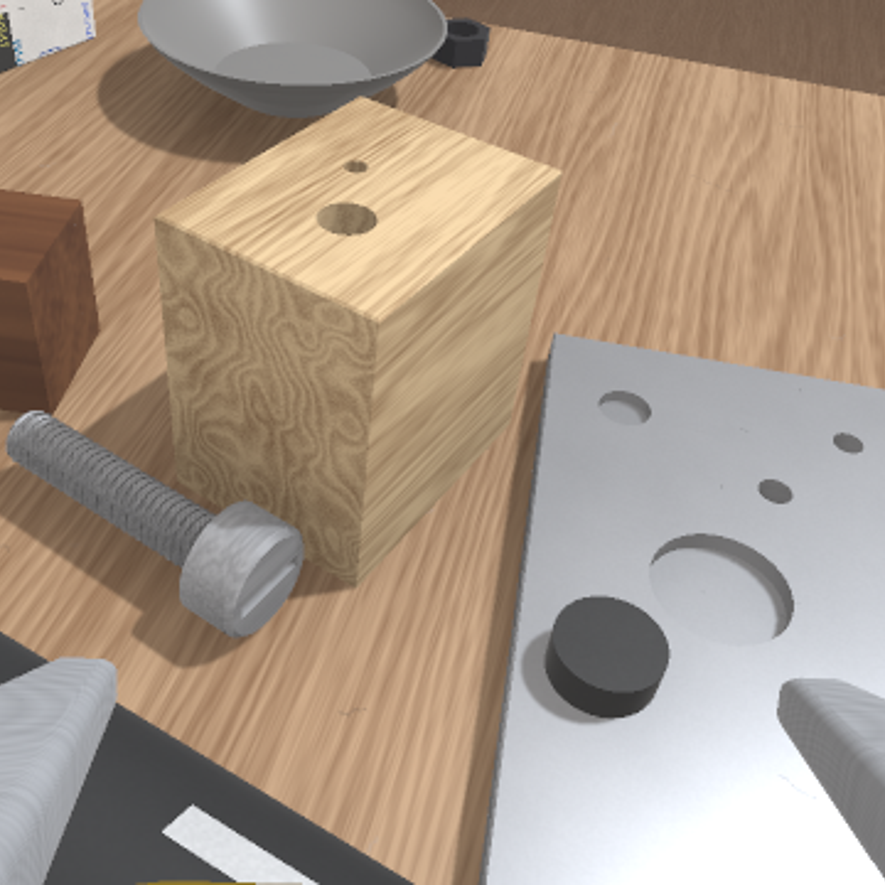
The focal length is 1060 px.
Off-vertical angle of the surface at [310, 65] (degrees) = 90
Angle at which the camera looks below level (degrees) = 43
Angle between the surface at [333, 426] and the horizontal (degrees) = 90
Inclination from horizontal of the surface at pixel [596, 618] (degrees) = 0
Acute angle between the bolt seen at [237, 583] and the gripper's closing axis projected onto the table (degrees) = 35
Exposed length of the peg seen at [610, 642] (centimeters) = 0.8
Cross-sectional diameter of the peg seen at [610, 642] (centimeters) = 2.0
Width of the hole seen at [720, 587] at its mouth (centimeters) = 2.7
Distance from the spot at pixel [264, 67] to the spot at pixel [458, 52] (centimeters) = 7.1
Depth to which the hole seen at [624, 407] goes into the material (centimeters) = 0.3
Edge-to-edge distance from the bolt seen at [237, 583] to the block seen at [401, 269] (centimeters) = 0.6
